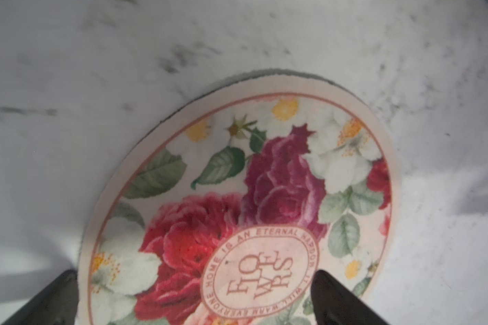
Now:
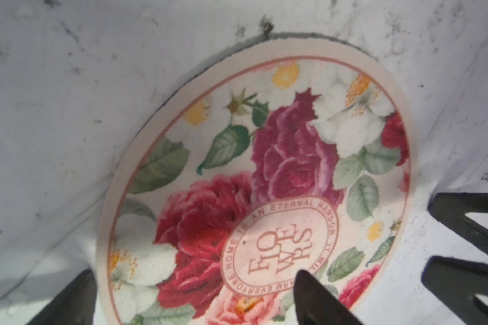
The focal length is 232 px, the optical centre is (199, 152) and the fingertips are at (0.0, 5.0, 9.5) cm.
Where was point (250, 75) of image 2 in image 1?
[253, 103]
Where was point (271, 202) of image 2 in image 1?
[257, 226]
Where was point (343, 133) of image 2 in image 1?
[332, 171]
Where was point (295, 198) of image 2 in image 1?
[280, 226]
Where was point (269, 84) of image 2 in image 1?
[270, 114]
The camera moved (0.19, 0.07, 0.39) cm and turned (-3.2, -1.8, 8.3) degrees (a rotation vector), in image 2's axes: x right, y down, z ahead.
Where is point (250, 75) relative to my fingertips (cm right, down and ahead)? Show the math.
Match in image 1: (253, 103)
Lens distortion: small
With the camera's turn undone = (253, 103) rotated by (3.2, 1.8, -8.3) degrees = (253, 81)
Shift in y = 81 - 75 = 6 px, too small to triangulate
Estimated depth ≈ 9.0 cm
Right of the camera ≈ 2.0 cm
Down from the camera ≈ -2.8 cm
Offset = (right, down, depth) - fingertips = (2.0, -2.8, 9.0) - (0.0, 5.0, 9.5) = (2.0, -7.8, -0.5) cm
Between the fingers? no
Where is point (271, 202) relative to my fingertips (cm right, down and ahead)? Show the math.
Match in image 1: (257, 226)
Lens distortion: small
With the camera's turn undone = (257, 226) rotated by (3.2, 1.8, -8.3) degrees = (273, 203)
Shift in x = 273 - 271 = 2 px, too small to triangulate
Estimated depth ≈ 11.1 cm
Right of the camera ≈ 3.4 cm
Down from the camera ≈ 2.2 cm
Offset = (right, down, depth) - fingertips = (3.4, 2.2, 11.1) - (0.0, 5.0, 9.5) = (3.4, -2.8, 1.6) cm
Between the fingers? no
